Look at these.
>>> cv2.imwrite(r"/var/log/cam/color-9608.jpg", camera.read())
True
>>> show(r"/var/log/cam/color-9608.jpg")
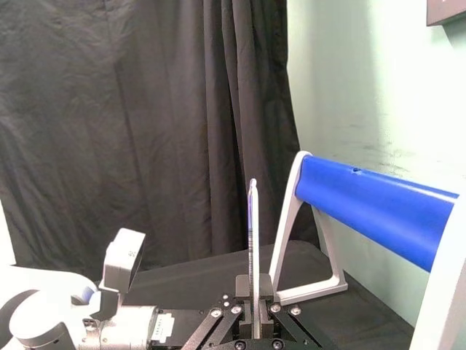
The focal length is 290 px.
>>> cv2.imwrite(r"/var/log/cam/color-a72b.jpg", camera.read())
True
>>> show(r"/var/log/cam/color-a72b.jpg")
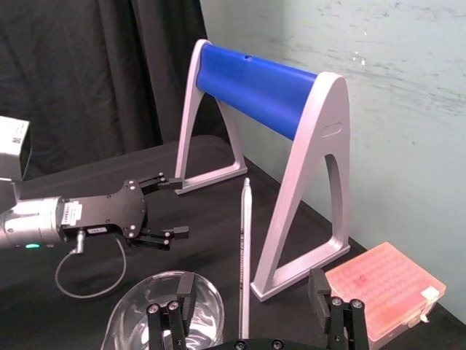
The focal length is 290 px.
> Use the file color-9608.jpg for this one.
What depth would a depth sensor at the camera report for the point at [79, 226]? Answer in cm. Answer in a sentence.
It's about 129.6 cm away.
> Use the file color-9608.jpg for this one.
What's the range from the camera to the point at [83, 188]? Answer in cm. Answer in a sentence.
The point at [83, 188] sits about 125.1 cm away.
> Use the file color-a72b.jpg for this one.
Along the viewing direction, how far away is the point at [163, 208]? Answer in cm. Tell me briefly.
Around 54.7 cm.
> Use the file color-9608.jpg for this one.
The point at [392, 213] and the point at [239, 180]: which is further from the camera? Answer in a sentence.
The point at [239, 180] sits farther back.
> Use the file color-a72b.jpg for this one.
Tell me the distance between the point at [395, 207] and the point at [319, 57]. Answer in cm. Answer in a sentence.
The distance is about 42.8 cm.
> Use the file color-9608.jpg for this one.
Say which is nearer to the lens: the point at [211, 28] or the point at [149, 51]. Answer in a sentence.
The point at [211, 28] is closest.
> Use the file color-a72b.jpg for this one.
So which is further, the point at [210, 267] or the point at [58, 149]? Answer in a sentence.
The more distant is the point at [58, 149].
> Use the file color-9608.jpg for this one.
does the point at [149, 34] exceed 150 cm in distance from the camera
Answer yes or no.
no
